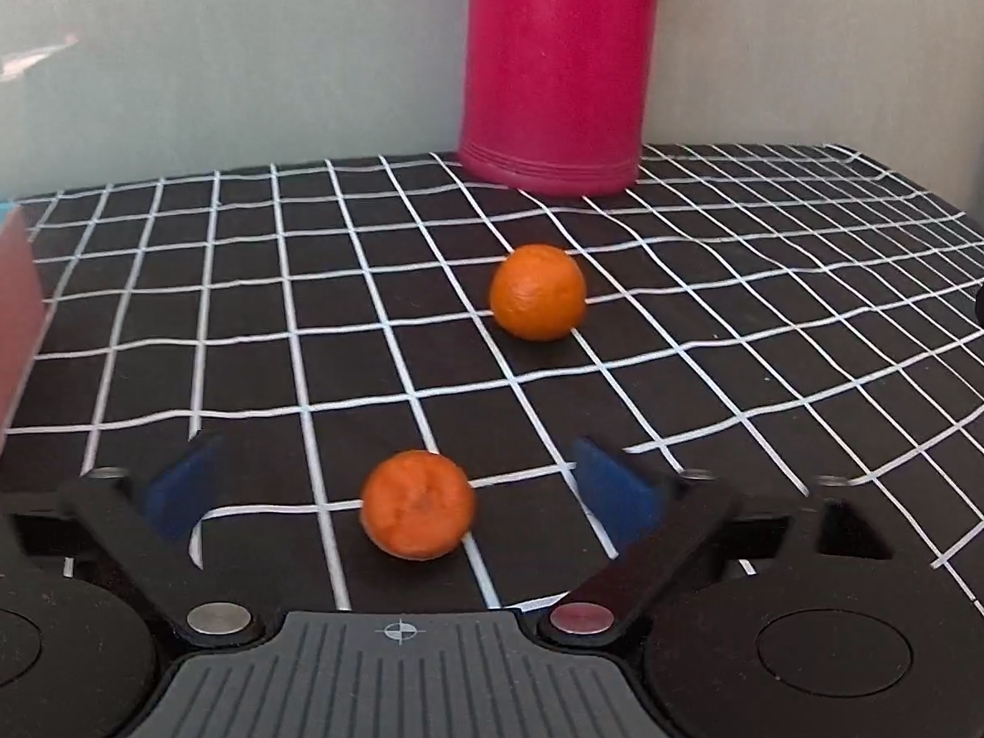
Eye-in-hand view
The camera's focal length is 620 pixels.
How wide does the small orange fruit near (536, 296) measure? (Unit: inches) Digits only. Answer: 1.5
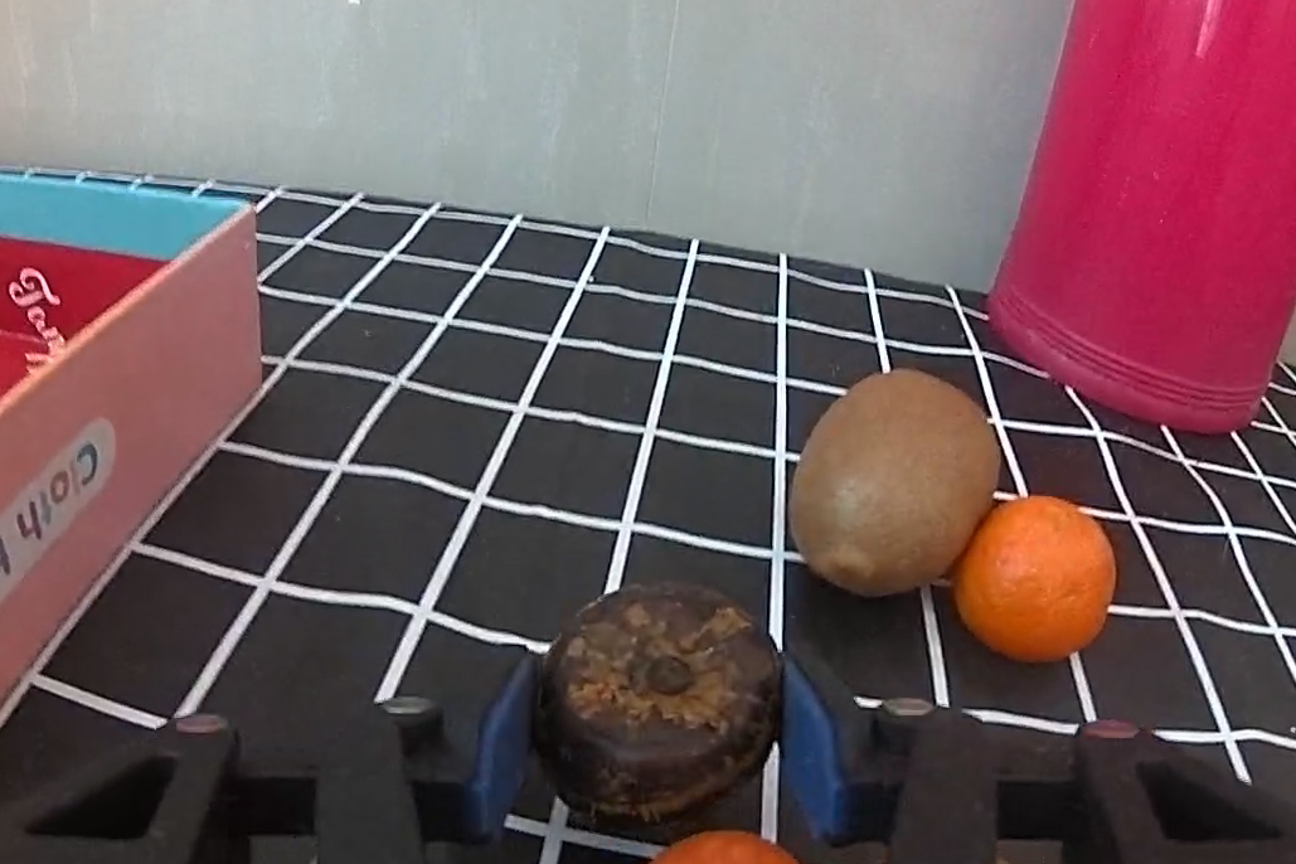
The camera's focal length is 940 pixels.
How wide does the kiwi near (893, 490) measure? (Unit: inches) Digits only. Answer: 1.8
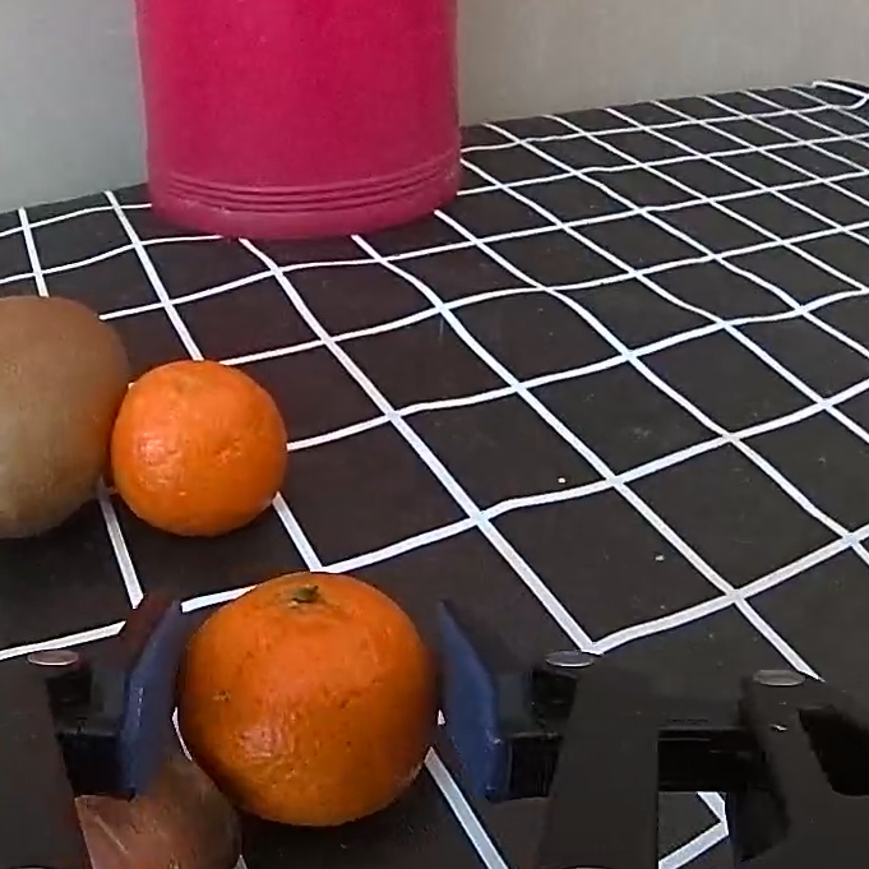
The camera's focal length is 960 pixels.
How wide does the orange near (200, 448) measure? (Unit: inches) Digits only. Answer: 1.5
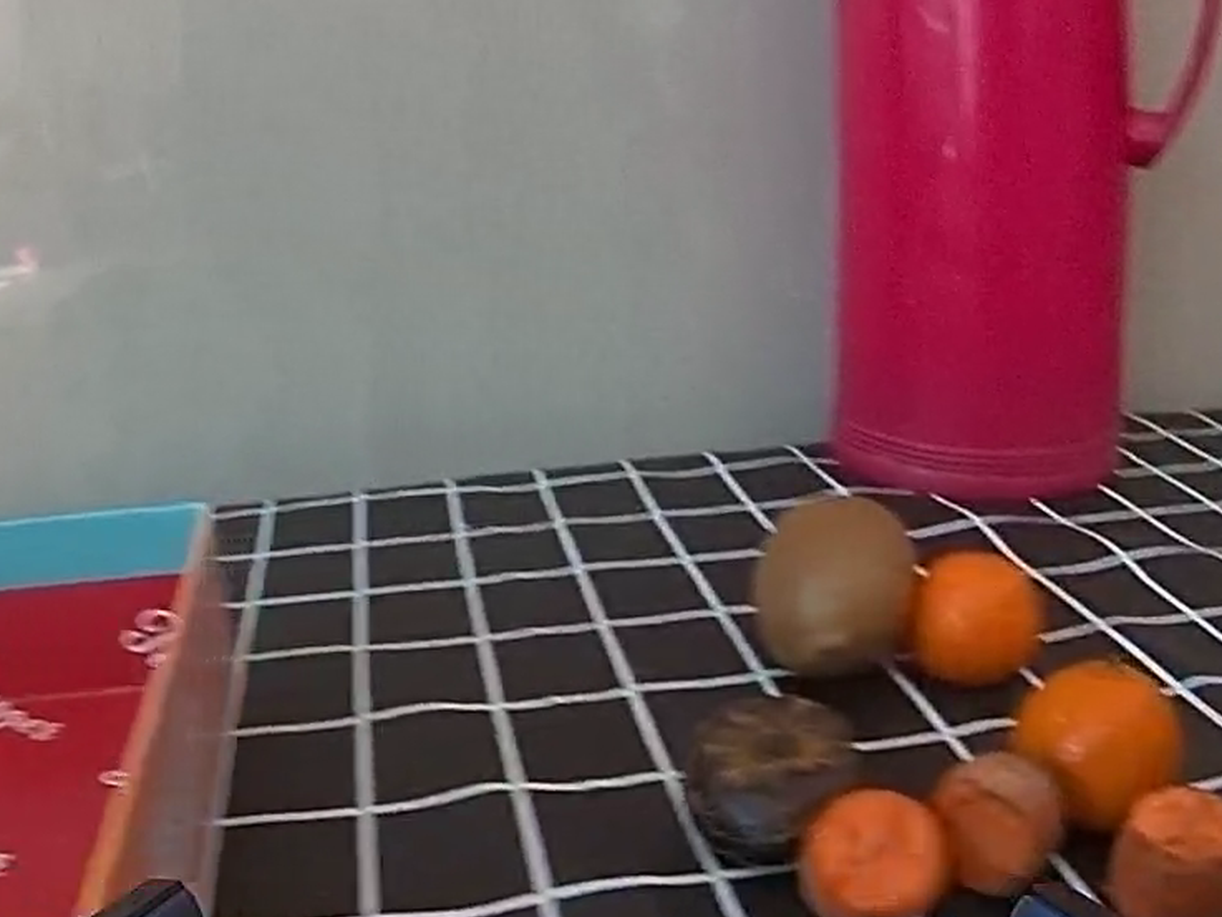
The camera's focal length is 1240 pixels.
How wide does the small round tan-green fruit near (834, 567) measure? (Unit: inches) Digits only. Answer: 1.9
